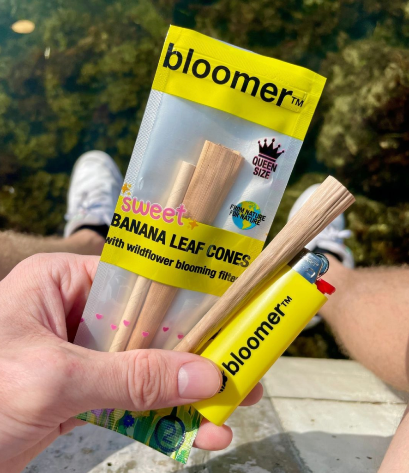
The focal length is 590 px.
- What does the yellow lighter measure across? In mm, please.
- ~24 millimetres
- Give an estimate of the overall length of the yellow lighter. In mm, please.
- ~79 millimetres
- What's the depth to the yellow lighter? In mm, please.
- ~235 millimetres
